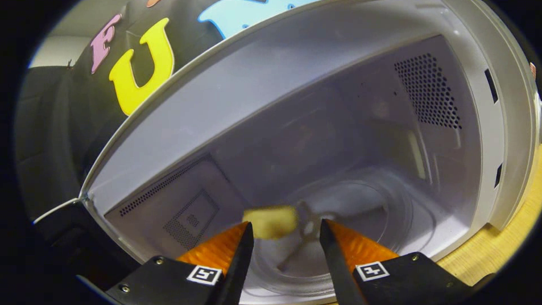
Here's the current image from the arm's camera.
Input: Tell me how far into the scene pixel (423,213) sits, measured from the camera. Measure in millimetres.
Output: I'd say 133 mm.
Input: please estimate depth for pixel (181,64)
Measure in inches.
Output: Depth: 14.9 in.
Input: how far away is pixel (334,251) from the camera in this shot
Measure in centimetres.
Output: Approximately 9.3 cm.
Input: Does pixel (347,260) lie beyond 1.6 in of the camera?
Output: yes
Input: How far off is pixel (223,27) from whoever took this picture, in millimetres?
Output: Looks like 340 mm.
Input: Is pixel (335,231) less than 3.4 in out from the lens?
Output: no
